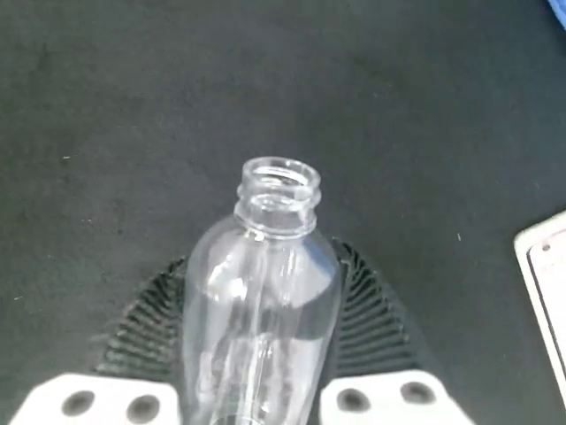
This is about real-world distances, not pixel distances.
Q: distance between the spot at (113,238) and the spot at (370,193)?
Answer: Around 12.9 cm
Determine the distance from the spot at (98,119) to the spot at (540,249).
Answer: Around 23.2 cm
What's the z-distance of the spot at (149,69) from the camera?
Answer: Around 18.7 cm
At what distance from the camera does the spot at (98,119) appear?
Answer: Around 18.8 cm
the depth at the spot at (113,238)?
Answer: Around 19.6 cm
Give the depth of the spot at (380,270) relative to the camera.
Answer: Around 20.9 cm
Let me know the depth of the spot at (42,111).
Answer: Around 18.6 cm
